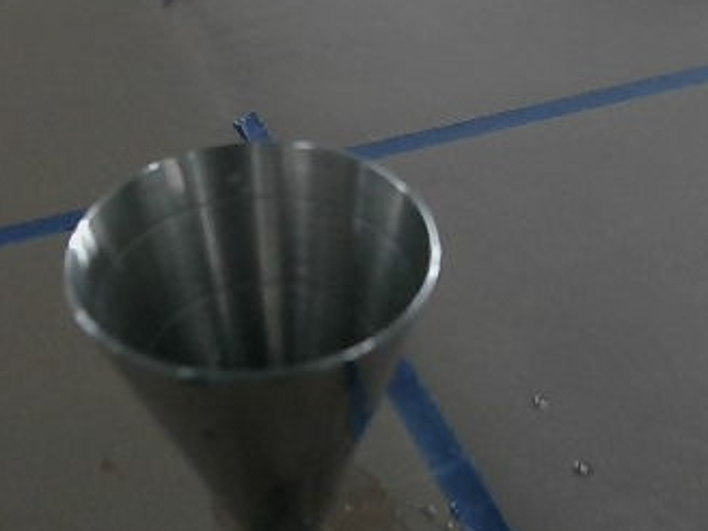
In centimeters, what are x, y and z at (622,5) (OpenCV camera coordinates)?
(11.6, -11.2, 43.3)

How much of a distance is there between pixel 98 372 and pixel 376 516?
87 mm

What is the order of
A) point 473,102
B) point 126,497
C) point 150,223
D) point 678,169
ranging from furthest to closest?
point 473,102, point 678,169, point 126,497, point 150,223

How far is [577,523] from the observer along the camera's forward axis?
0.234 meters

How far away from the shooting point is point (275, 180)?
0.145 metres

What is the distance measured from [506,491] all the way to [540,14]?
0.819 feet

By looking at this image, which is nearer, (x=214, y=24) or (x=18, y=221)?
(x=18, y=221)

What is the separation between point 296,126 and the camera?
36.3cm

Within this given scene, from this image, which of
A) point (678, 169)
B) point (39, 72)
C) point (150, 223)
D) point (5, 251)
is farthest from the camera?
point (39, 72)

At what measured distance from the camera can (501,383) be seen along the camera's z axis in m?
0.266

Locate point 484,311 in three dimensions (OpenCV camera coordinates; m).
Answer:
(0.037, 0.013, 0.287)

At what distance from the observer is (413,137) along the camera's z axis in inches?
14.06

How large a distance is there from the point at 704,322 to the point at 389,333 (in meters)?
0.185

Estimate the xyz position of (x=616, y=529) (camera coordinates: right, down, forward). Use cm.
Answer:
(5.9, 5.9, 23.2)

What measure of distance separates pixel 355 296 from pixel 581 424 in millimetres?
127

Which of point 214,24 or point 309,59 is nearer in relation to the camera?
point 309,59

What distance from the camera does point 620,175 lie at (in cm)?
33.6

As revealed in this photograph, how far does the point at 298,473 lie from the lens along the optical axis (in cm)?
13.8

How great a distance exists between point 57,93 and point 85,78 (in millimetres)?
14

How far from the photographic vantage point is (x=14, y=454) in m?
0.250

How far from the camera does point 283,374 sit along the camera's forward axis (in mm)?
118

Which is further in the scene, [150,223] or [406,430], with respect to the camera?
[406,430]

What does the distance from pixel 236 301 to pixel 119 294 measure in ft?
0.066
